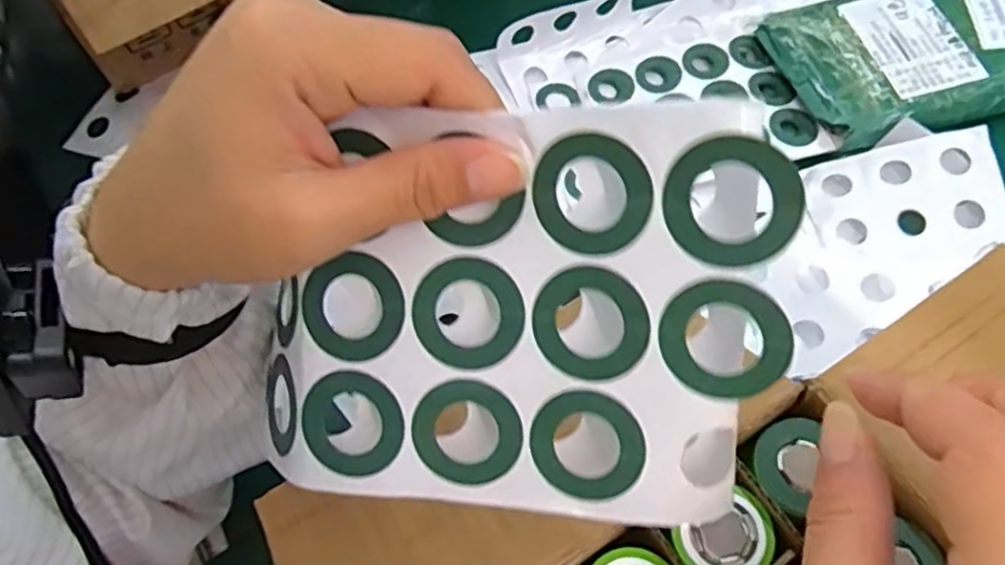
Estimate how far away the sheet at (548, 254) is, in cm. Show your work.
Edge pixels: (275, 332), (794, 335)
Physical size ≈ 14.0 cm
Size in the image = √((794 - 275)² + (335 - 332)²) = 519 px
Focal length ≈ 730 px
Depth = focal length × physical size / size in the image = 730 × 14.0 / 519 = 19.7 cm
